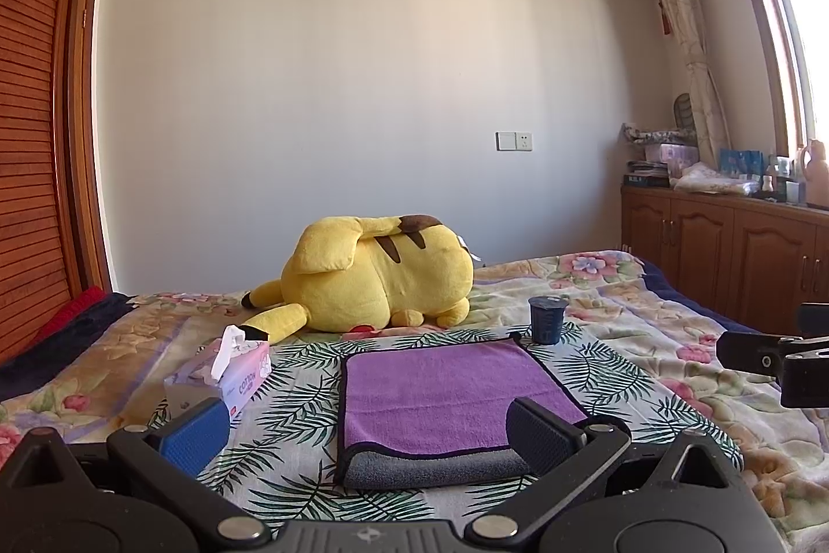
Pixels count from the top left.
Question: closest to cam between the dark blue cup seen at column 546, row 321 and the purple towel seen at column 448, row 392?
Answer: The purple towel

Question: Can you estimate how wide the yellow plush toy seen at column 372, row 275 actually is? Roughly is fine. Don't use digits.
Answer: Twenty-one centimetres

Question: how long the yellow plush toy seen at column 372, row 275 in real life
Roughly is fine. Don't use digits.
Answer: Thirty-eight centimetres

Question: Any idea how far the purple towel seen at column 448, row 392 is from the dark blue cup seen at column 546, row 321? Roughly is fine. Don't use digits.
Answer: Twenty-three centimetres

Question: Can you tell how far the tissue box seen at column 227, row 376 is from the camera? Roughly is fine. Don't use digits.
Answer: Forty-nine centimetres

